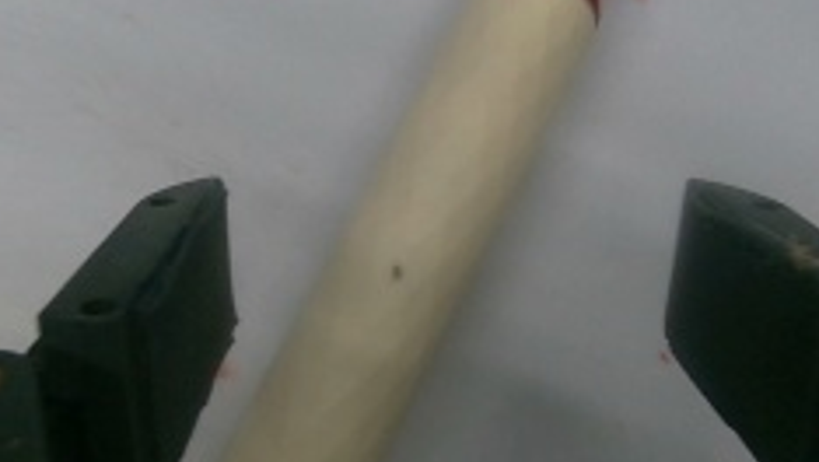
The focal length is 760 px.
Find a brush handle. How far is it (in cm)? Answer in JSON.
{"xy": [446, 218], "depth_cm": 13.3}
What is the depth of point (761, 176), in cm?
15.3
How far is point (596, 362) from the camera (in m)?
0.138
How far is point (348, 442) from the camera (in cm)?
11.9
